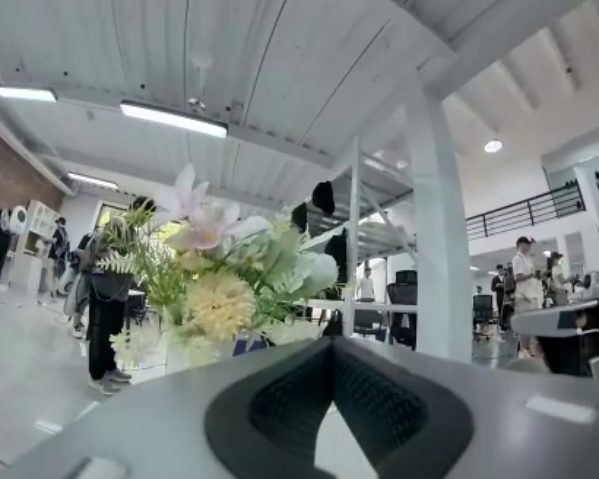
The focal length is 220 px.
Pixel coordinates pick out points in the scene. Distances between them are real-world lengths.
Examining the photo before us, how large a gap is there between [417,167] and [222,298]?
5.103 feet

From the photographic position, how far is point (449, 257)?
1021mm

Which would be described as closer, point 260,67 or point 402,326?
point 260,67

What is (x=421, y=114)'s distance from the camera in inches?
53.79

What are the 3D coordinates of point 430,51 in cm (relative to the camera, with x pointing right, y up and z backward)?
(105.5, 161.4, -130.0)

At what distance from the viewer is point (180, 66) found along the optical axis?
1789 mm

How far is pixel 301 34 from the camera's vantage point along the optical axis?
142.5cm

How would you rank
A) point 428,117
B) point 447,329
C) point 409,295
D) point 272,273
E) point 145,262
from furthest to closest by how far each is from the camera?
point 409,295, point 428,117, point 447,329, point 272,273, point 145,262

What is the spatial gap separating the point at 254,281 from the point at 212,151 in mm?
3608

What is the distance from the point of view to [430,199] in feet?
3.913

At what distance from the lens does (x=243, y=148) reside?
3149 millimetres

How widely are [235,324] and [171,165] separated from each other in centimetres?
450.0

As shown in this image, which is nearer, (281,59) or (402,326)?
(281,59)

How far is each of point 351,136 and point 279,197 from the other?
8.061ft

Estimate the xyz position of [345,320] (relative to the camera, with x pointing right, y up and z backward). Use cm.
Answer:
(21.6, -39.7, -101.9)

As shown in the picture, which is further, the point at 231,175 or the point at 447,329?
the point at 231,175

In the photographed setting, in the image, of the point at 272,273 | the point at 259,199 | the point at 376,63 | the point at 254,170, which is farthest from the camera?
the point at 259,199

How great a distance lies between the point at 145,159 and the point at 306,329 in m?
4.225

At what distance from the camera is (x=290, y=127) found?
261.3cm

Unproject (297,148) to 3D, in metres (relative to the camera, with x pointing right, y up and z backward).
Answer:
(-0.051, 1.246, -2.875)

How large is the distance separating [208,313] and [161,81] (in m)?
2.927

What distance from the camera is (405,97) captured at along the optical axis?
157.7cm

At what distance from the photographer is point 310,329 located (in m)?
1.243
